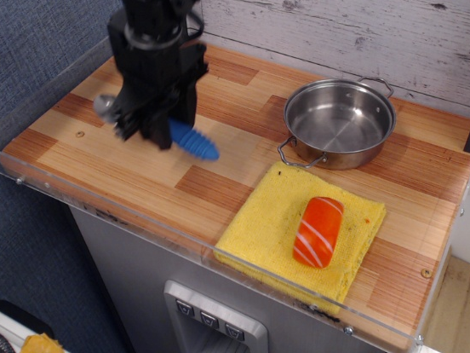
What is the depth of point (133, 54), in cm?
38.3
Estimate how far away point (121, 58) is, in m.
0.40
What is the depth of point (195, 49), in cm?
42.8
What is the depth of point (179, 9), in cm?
35.2
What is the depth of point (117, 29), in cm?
37.3
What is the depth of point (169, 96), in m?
0.42
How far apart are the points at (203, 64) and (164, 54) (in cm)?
6.8
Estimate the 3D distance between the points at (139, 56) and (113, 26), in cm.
2.8
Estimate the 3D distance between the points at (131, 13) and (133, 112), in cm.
8.1
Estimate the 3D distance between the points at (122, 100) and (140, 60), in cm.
3.3
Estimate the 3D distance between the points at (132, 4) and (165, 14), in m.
0.02
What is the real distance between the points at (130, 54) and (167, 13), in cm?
5.1
